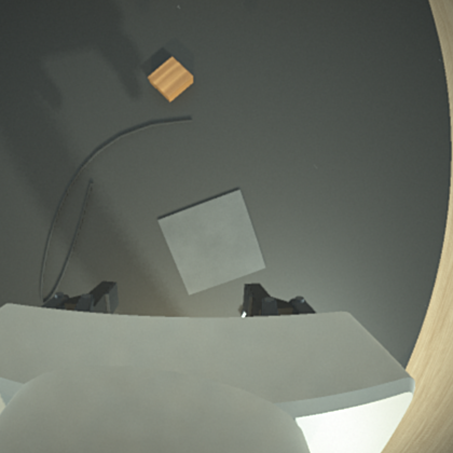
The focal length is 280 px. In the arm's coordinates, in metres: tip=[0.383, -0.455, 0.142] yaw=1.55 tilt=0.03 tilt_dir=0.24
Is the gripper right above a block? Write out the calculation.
Block: at (170, 79)
Where the gripper would land: (187, 236)
Offset right in the picture ≈ -0.014 m
Offset up in the picture ≈ 0.158 m
Picture right, in the arm's axes = (cos(yaw), sin(yaw)) = (cos(1.55), sin(1.55)) = (0.021, 1.000)
Picture up, in the arm's axes = (-sin(yaw), cos(yaw)) = (-1.000, 0.021)
Move = offset right * picture right + offset up * picture up = -0.014 * (0.021, 1.000) + 0.158 * (-1.000, 0.021) = (-0.158, -0.011) m
Target = tip + move = (0.383, -0.455) + (-0.158, -0.011) = (0.225, -0.466) m
Length of the move = sqrt((-0.158)^2 + (-0.011)^2) = 0.158 m
Lined up (within 0.02 m)? 0.158 >= 0.02, so no
